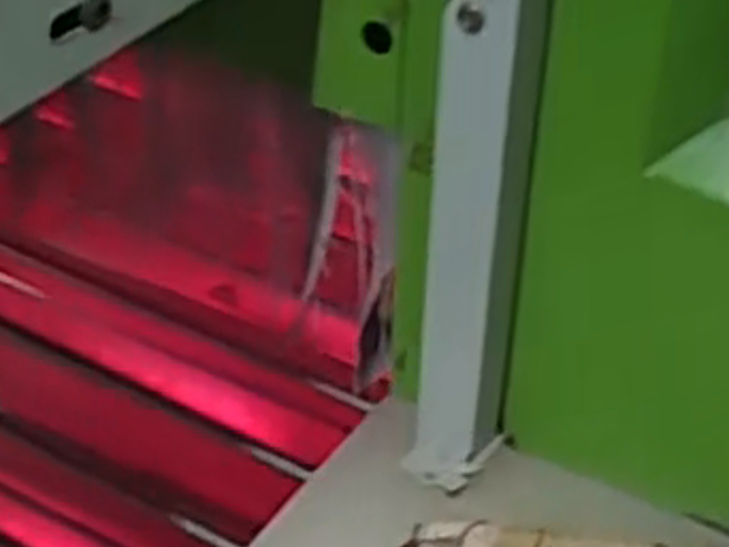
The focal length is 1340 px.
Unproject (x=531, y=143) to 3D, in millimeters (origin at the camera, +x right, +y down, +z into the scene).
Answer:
(68, -52, 548)

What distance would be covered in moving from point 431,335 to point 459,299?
22mm

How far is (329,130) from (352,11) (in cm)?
7.9

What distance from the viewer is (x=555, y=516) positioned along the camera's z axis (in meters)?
0.60

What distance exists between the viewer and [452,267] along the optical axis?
57.4 centimetres

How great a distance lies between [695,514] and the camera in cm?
59.7

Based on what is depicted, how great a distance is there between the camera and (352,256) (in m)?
0.69

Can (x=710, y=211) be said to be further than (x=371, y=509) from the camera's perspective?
No

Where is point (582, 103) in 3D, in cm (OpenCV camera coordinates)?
(8.8, -6.8, 54.9)

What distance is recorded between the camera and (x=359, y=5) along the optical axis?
21.93 inches

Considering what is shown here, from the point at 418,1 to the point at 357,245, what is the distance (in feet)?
0.55

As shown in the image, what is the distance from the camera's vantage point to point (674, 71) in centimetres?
50.5

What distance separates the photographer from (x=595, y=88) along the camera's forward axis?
54.8cm

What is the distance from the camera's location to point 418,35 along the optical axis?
562 millimetres

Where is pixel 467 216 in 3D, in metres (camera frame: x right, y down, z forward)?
(0.043, -0.023, 0.558)

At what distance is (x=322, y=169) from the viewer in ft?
2.11

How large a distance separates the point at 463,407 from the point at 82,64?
0.26 m

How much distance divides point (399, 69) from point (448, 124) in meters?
0.06

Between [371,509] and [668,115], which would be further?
[371,509]

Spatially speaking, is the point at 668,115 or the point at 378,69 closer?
the point at 668,115
